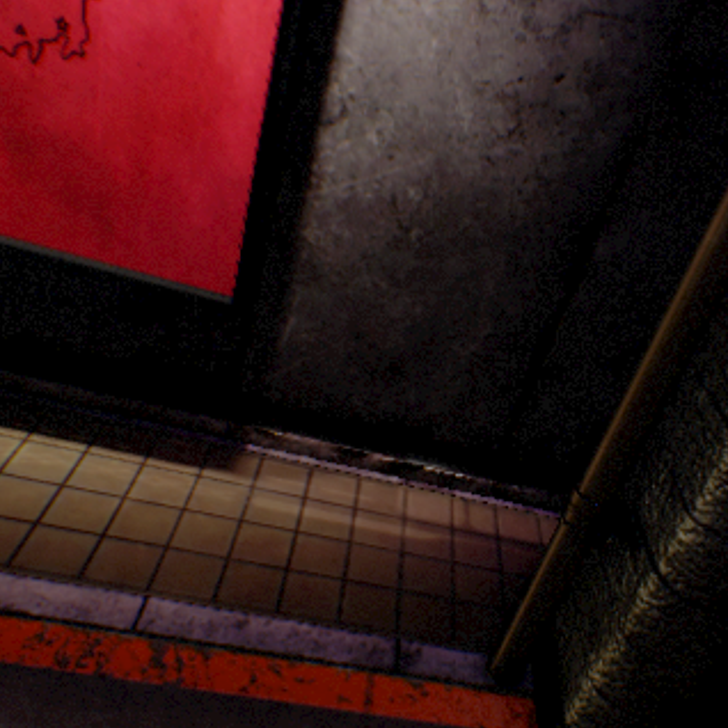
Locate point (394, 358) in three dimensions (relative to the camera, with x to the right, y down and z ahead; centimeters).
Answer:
(26, -2, 519)

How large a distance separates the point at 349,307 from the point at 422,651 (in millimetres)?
2248

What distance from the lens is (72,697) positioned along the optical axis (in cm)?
363

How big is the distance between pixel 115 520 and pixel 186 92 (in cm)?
242

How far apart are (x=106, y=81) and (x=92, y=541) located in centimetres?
242

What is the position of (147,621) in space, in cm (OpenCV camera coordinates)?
(-108, 136, 404)

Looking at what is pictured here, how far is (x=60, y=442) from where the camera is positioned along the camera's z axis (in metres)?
5.10

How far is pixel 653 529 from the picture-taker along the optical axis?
10.8 ft

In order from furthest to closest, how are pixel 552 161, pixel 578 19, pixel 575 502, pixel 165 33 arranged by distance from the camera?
pixel 552 161
pixel 578 19
pixel 165 33
pixel 575 502

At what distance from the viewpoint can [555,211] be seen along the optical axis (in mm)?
4571

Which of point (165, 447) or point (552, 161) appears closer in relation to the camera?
point (552, 161)

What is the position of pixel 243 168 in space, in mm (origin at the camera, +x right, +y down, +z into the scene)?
(-555, -975, 3988)

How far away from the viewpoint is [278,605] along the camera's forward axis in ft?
14.0

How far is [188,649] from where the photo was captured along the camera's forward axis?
3952 millimetres

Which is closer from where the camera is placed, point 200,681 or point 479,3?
point 200,681

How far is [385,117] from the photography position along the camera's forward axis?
14.5ft

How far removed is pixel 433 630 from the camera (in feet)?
14.1

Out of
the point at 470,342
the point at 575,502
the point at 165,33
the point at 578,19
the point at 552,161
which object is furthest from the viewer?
the point at 470,342

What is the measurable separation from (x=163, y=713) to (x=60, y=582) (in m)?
0.96

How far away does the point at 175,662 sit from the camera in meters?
3.87

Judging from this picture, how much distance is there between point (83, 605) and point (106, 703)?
1.96 feet

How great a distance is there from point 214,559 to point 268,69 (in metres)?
2.69
